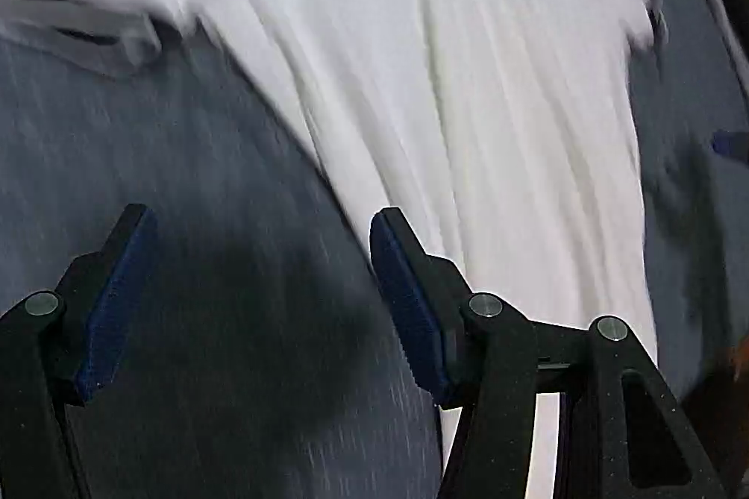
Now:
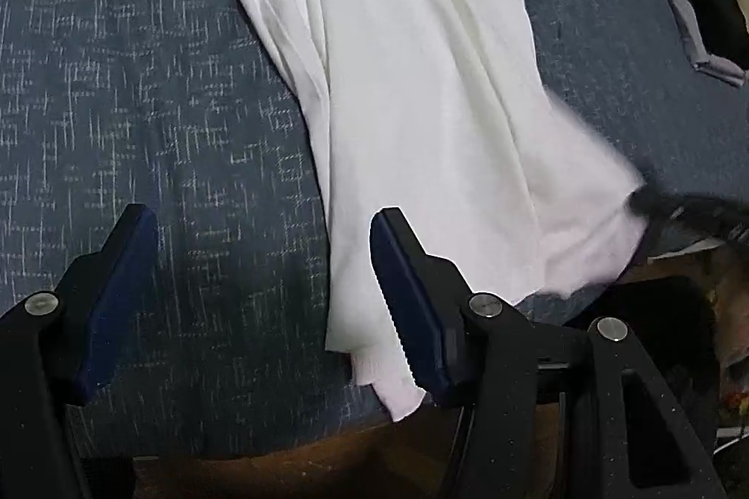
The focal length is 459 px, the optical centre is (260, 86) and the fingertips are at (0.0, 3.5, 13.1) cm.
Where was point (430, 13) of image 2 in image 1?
[560, 223]
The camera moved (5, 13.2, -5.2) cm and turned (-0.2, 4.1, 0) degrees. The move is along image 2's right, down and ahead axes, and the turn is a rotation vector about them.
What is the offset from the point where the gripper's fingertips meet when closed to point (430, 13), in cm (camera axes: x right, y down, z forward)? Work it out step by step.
Same point in image 1: (560, 223)
Lens distortion: too large to triangulate
Depth ≈ 28.2 cm
Right of the camera ≈ 11.1 cm
Down from the camera ≈ -4.8 cm
From the fingertips = (right, down, depth) - fingertips = (11.1, -4.8, 28.2) - (0.0, 3.5, 13.1) = (11.1, -8.3, 15.1) cm
Is that point where the fingertips would close? no
